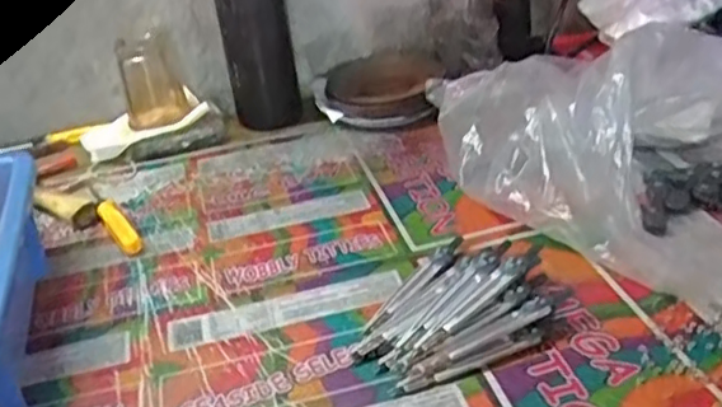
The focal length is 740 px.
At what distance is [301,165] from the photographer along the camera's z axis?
2.175 ft

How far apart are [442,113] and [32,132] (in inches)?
16.20

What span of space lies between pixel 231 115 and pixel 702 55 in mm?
441

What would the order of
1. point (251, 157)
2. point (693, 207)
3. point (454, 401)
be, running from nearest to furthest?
point (454, 401) → point (693, 207) → point (251, 157)

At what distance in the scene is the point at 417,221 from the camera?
0.563 meters

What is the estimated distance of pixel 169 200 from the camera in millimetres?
630

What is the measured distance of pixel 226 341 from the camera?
46.1cm

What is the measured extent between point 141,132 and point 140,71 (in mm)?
57

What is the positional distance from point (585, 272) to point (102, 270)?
13.56 inches

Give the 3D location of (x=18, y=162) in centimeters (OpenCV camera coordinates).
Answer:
(-24.5, -2.9, 52.8)

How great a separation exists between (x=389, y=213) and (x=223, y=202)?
14.2cm

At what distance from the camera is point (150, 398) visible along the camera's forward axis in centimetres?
42.2

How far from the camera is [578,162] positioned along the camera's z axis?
1.696 feet

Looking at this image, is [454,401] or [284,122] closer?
[454,401]

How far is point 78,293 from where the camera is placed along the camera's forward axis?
1.716ft

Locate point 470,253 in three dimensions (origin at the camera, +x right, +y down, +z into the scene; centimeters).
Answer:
(7.6, 3.5, 51.0)

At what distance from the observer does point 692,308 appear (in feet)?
1.455

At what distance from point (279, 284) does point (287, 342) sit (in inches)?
2.48

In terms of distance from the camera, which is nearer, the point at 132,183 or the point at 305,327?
the point at 305,327

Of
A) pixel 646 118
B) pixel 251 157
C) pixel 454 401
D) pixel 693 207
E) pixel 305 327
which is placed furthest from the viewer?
pixel 251 157

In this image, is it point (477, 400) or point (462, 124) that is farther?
point (462, 124)

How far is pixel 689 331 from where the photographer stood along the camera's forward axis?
429 mm

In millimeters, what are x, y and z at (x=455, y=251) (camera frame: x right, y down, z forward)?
(66, 33, 517)
